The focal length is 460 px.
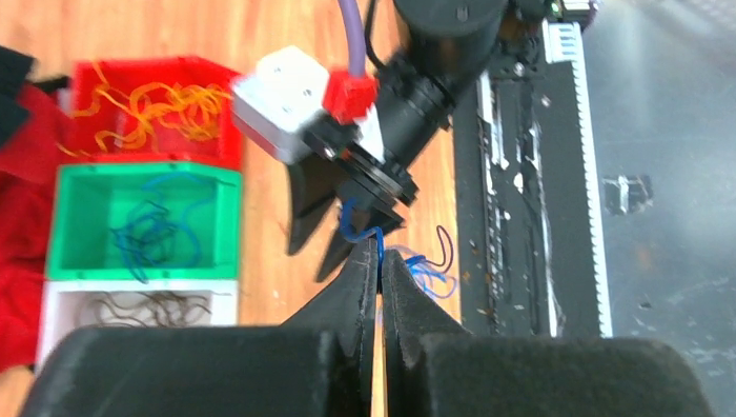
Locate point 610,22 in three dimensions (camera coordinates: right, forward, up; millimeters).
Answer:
(308, 557, 235)

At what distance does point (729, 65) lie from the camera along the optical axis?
0.538m

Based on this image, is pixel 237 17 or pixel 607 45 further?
pixel 237 17

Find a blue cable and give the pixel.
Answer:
(380, 253)

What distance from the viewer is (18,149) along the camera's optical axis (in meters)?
0.367

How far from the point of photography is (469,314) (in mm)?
520

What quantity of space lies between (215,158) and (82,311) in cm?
21.9

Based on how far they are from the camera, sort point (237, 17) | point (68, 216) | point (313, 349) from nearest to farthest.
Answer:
point (313, 349) → point (68, 216) → point (237, 17)

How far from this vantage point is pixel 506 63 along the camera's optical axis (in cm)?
55.1

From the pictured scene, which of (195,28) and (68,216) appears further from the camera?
(195,28)

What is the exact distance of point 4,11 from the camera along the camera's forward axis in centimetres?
61.2

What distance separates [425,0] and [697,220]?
482 millimetres

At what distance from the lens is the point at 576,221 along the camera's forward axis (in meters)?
0.520

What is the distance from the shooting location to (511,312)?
51.3cm

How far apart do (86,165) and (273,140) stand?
377 mm

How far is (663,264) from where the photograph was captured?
506 mm

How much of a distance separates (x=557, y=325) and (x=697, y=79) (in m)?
0.350

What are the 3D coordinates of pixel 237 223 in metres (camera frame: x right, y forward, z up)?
(-0.147, 0.516, -0.017)
